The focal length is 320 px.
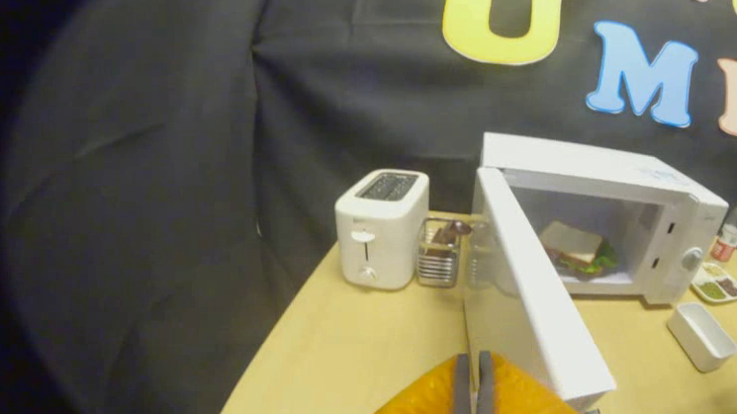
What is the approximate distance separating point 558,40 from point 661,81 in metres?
0.340

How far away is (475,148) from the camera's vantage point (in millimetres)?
742

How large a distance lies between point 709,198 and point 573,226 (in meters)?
0.296

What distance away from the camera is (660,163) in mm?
452

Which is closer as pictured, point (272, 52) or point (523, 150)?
point (523, 150)

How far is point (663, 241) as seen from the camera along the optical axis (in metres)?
0.357

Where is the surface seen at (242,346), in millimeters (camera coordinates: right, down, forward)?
(-419, 455, 827)

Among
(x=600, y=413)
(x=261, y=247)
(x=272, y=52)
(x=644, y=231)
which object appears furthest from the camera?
(x=261, y=247)

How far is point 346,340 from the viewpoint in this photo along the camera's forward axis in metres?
0.432

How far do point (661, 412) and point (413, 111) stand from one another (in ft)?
2.783

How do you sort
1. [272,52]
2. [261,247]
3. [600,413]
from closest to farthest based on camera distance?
[600,413], [272,52], [261,247]

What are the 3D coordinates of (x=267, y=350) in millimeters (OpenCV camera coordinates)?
(-165, 227, 406)

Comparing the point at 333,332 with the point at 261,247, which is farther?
the point at 261,247

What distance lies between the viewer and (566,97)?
0.639 metres

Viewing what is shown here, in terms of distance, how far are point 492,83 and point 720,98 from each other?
770 mm

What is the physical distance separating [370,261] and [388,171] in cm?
23.8

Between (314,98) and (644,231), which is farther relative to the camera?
(314,98)

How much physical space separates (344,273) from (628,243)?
54.6 centimetres

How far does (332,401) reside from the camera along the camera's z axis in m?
0.325

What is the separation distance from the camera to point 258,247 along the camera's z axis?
88.9 centimetres

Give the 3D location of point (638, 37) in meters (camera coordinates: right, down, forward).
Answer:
(0.669, -0.560, 0.501)

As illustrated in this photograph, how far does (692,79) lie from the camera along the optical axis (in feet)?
1.535

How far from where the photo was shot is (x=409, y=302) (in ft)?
1.687
